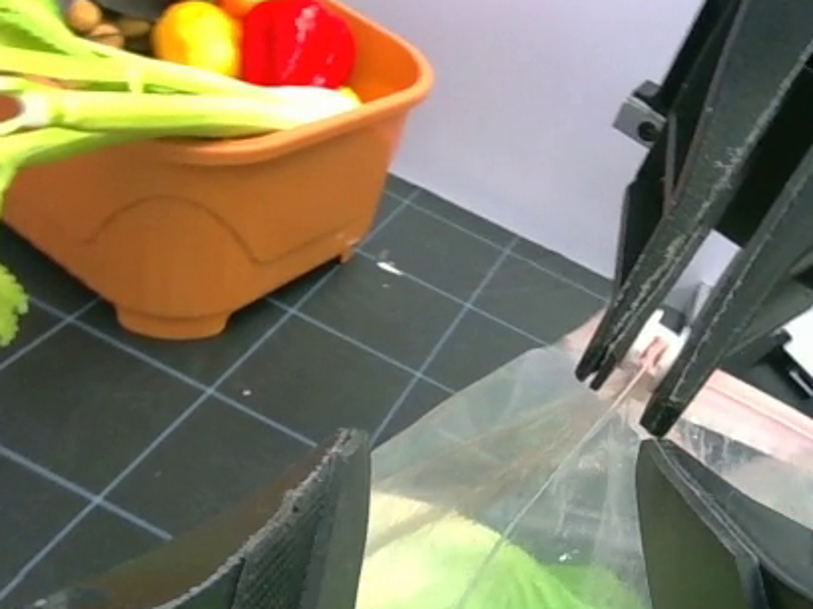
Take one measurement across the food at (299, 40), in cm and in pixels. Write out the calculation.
Actual size ~ 7.8 cm
Endpoints: (245, 39), (354, 43)
Size in the image = sqrt((354 - 245)**2 + (43 - 39)**2) = 109 px
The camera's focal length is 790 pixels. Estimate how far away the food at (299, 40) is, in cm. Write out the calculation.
Depth = focal length * actual size / size in the image = 790 * 7.8 / 109 = 56.5 cm
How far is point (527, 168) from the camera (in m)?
0.776
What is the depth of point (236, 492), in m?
0.467
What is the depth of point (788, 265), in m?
0.155
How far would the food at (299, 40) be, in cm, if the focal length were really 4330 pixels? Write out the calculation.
Depth = focal length * actual size / size in the image = 4330 * 7.8 / 109 = 309.9 cm
